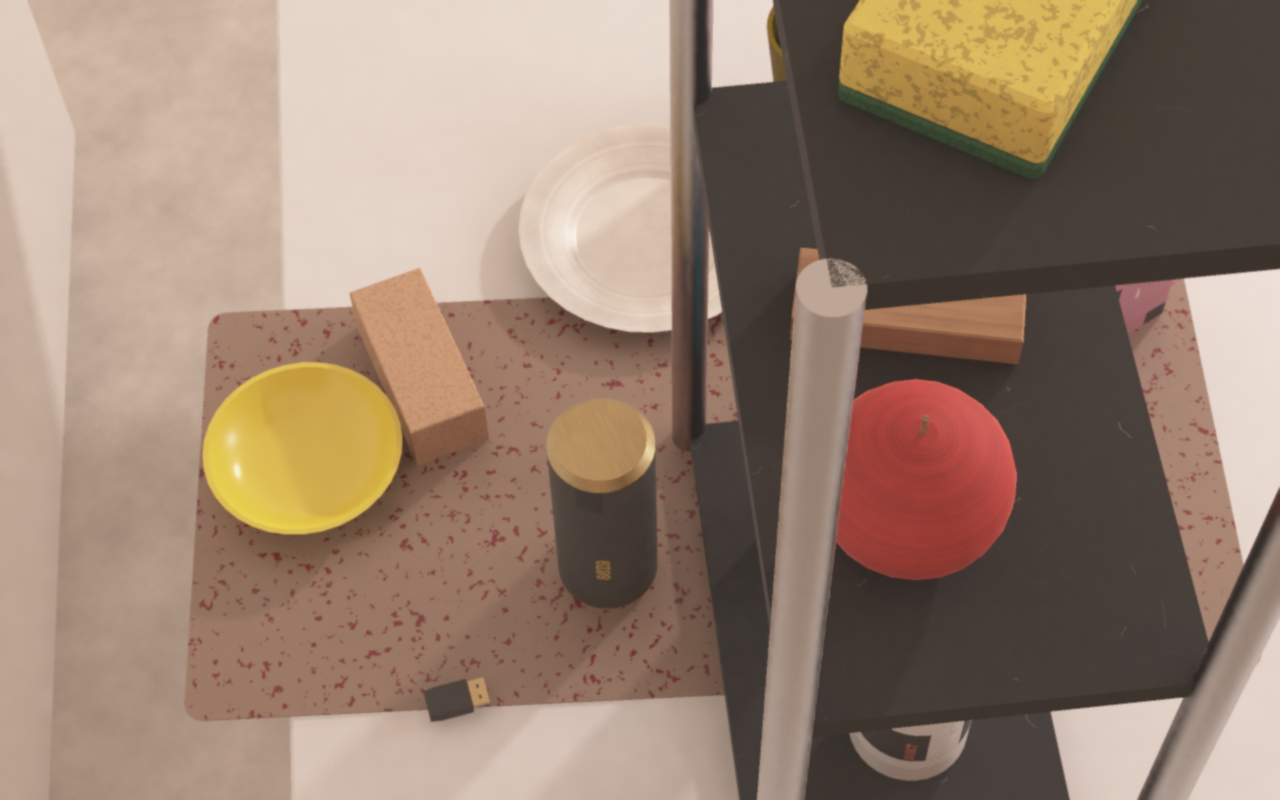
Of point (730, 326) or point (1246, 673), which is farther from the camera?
point (730, 326)

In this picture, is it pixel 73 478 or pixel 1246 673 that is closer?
pixel 1246 673

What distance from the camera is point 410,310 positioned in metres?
1.27

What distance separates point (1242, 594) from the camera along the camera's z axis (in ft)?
2.57

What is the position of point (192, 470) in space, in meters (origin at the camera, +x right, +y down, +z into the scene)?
(-0.387, 0.061, 1.975)

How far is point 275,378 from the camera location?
49.71 inches

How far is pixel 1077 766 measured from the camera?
45.64 inches

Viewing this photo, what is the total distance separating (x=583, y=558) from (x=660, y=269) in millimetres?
225

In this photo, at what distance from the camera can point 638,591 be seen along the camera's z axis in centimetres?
119.9

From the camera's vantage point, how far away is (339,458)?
1.25 metres

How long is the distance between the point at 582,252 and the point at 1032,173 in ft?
2.37

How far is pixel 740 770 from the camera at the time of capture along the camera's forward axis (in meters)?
1.15

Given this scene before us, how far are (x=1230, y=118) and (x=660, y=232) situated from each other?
2.356ft

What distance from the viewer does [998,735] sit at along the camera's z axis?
115.4cm

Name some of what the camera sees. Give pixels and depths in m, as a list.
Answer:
- plug (455, 698): 1.173 m
- can (604, 501): 1.104 m

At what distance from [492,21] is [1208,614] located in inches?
22.41

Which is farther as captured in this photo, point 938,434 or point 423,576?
point 423,576

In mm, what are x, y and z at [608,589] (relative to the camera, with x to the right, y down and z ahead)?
(-16, 98, 1185)
